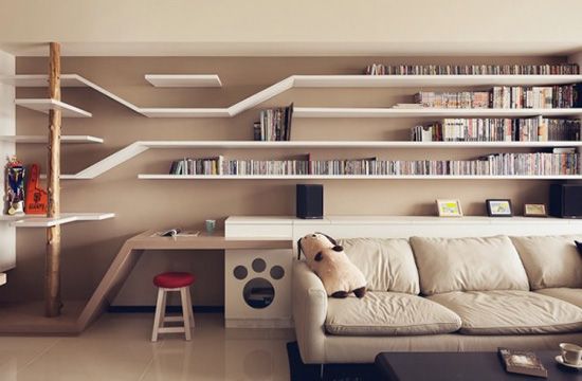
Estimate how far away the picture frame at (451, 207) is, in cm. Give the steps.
Opposite edges: (436, 208), (461, 208)
Real size ≈ 22.0 cm
Size in the image = 461 - 436 = 25 px
Focal length ≈ 430 px
Distance from the camera = focal length × real size / size in the image = 430 × 22.0 / 25 = 378.4 cm
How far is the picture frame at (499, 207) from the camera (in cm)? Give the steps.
Opposite edges: (486, 207), (512, 207)
Real size ≈ 23.4 cm
Size in the image = 512 - 486 = 26 px
Distance from the camera = focal length × real size / size in the image = 430 × 23.4 / 26 = 387.0 cm
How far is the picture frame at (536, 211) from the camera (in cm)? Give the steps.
Opposite edges: (523, 210), (546, 210)
Real size ≈ 20.5 cm
Size in the image = 546 - 523 = 23 px
Distance from the camera = focal length × real size / size in the image = 430 × 20.5 / 23 = 383.3 cm
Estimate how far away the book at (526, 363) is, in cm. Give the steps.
Opposite edges: (498, 349), (547, 377)
Real size ≈ 25.5 cm
Size in the image = √((547 - 498)² + (377 - 349)²) = 56 px
Distance from the camera = focal length × real size / size in the image = 430 × 25.5 / 56 = 195.8 cm
